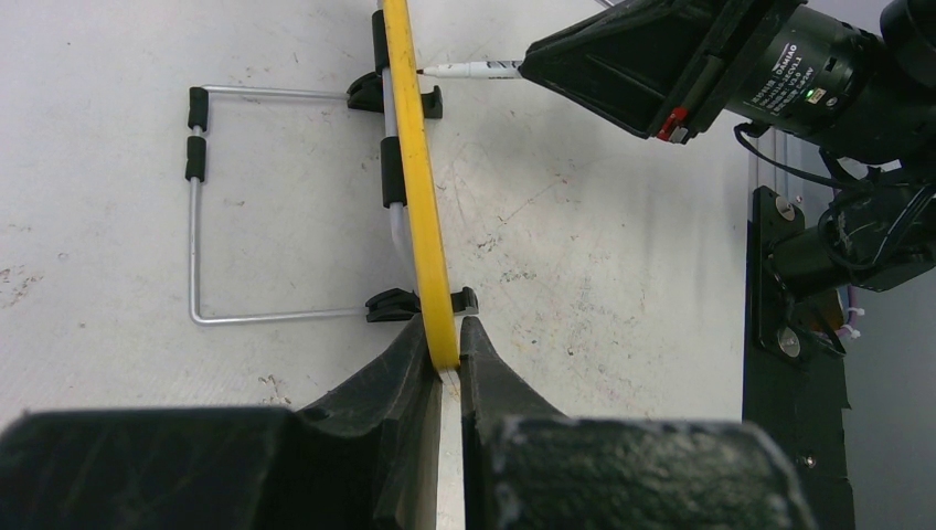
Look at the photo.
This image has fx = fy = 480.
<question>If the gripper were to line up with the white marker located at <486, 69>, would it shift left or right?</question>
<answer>Right, judging by the image.</answer>
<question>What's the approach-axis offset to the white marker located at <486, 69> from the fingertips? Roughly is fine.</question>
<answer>19 centimeters forward.</answer>
